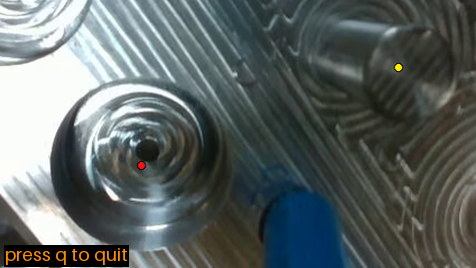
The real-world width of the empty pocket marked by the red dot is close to 1.6 in.
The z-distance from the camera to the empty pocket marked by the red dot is 6.4 in.
